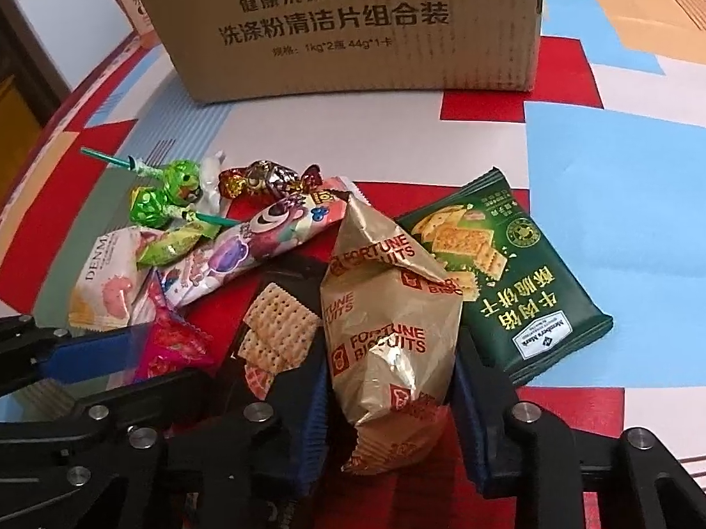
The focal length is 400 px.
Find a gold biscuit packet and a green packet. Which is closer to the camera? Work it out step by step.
Gold biscuit packet: pixel (390, 303), depth ≈ 9.5 cm
Green packet: pixel (529, 315), depth ≈ 13.0 cm
Compare the depths: 9.5 < 13.0
Closer to the camera: gold biscuit packet
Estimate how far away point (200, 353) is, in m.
0.120
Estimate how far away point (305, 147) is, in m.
0.212
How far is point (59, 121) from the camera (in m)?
0.323
